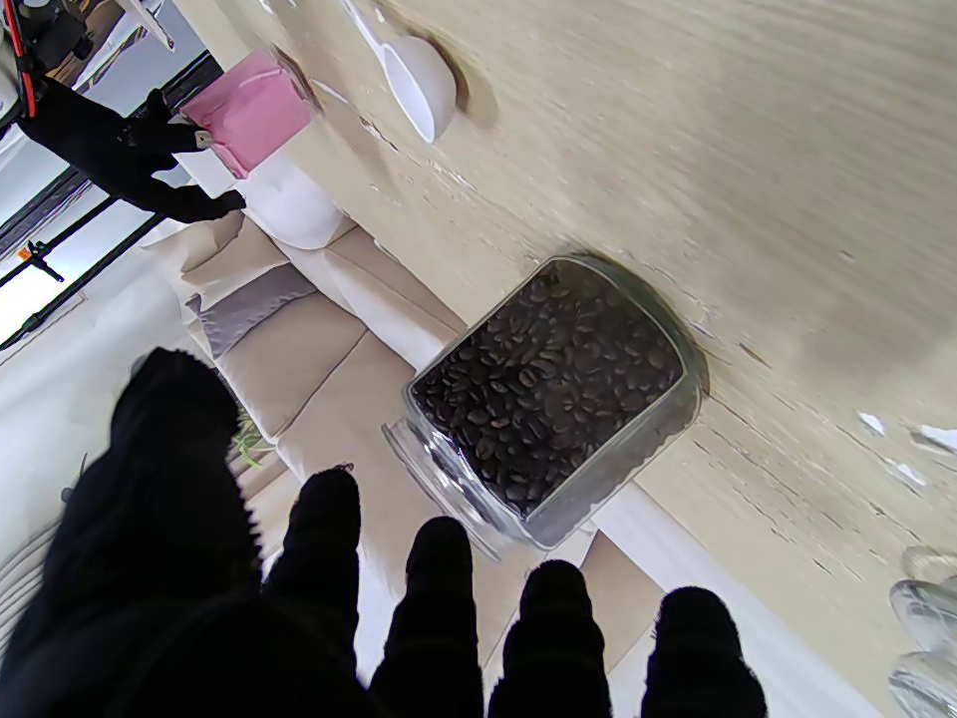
Prompt: Let me know whether the bean jar exceeds 0.3 meters in width. Yes or no?
Response: No.

